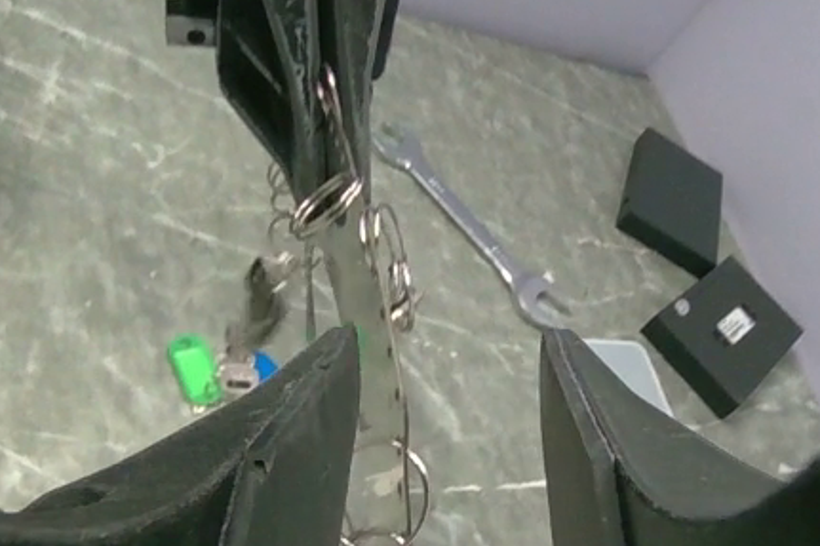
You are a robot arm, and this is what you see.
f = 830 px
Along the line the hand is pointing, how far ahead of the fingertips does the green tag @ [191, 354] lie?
Looks like 18.3 cm.

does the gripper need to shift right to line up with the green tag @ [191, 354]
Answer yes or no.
No

